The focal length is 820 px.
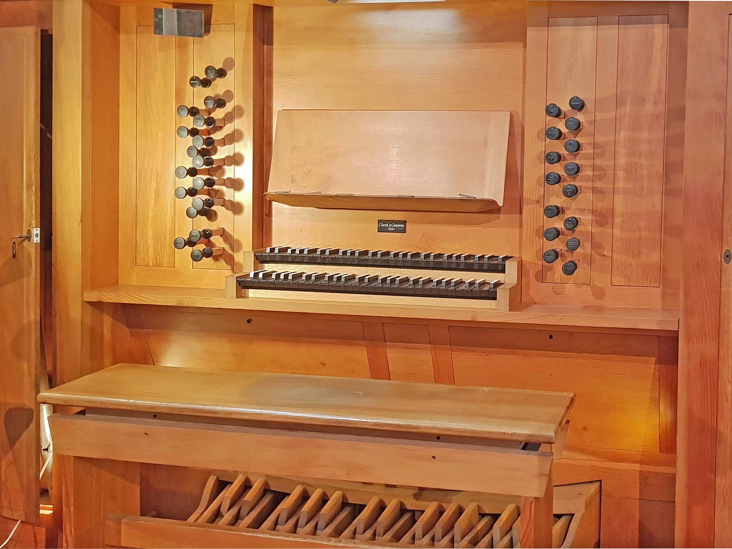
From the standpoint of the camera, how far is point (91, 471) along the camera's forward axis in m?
2.96

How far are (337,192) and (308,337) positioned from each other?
615 mm

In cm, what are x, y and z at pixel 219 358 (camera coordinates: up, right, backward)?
(-36, -63, -354)

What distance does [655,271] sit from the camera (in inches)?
123

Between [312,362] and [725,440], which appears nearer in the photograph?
[725,440]

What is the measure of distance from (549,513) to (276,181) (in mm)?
1695

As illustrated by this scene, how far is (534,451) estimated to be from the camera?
249 cm

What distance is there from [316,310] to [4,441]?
1520 millimetres

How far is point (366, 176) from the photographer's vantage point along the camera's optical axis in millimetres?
3344

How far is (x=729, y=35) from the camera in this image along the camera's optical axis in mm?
2789

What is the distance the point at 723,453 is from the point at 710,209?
86 centimetres

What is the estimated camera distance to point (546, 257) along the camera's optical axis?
125 inches

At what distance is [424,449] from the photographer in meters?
2.56

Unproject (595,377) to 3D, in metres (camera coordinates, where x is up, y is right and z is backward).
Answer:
(-0.39, 0.88, -3.15)

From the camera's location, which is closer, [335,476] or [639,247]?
[335,476]

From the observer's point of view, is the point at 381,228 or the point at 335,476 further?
the point at 381,228

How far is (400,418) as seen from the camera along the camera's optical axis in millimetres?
2562

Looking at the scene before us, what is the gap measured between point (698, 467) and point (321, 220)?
1759 millimetres

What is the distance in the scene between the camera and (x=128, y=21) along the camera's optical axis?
11.8 feet

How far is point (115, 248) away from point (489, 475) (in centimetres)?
204

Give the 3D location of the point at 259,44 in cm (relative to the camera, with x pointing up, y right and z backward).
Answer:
(98, -46, -352)
